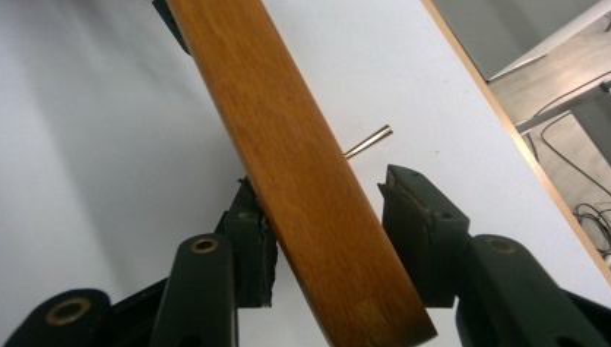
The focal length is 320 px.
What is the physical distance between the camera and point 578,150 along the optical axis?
5.642 feet

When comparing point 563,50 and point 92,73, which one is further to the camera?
point 563,50

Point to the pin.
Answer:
(370,142)

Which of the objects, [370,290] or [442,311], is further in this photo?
[442,311]

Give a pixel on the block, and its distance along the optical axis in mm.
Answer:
(288,145), 79 mm

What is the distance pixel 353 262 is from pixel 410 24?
14.36 inches

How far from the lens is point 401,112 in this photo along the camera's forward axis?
30.4 cm

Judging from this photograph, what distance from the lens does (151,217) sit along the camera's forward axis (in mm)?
183

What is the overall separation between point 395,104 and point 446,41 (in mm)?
151

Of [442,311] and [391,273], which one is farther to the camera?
[442,311]

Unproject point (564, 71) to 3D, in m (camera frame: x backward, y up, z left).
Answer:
(-2.011, 0.651, -1.650)

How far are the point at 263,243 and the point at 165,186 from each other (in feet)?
0.447

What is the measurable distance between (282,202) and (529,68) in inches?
89.37

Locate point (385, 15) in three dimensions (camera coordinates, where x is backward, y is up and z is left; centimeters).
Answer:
(-35.0, 17.4, -8.8)

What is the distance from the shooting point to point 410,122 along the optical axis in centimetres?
30.4

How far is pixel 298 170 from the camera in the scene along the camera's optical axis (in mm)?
78

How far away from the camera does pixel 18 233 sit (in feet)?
0.509

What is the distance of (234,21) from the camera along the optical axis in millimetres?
84

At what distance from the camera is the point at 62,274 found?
157 mm
